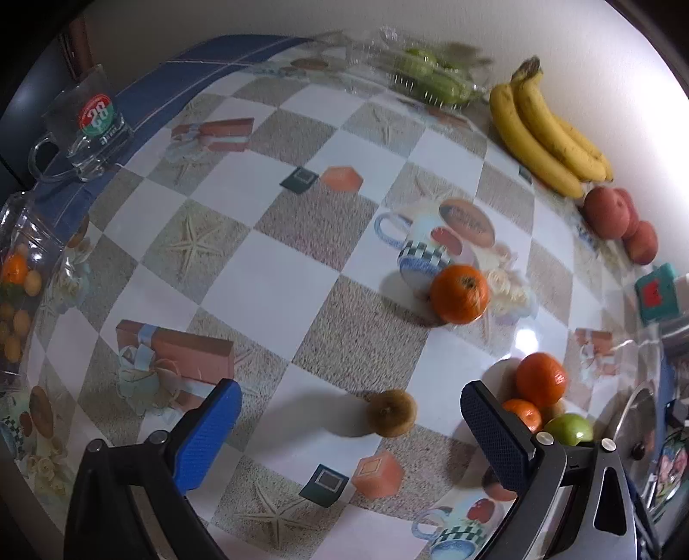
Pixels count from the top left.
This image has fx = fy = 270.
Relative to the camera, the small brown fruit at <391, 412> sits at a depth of 0.122 m.
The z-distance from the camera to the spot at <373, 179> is 0.187 m.
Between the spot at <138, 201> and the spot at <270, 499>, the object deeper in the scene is the spot at <138, 201>.
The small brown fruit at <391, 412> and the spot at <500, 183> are 0.231 m apart.
